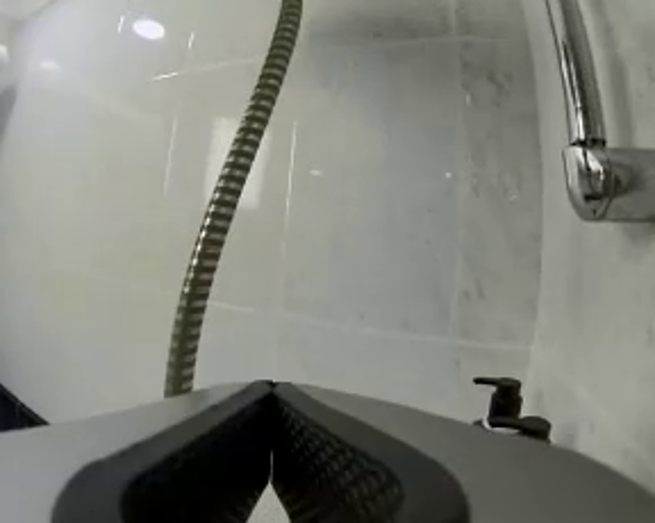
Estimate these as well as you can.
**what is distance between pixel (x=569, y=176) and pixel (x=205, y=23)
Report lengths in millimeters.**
About 635 mm

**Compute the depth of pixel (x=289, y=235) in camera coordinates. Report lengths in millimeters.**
About 482 mm

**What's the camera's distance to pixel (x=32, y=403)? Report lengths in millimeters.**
About 676 mm

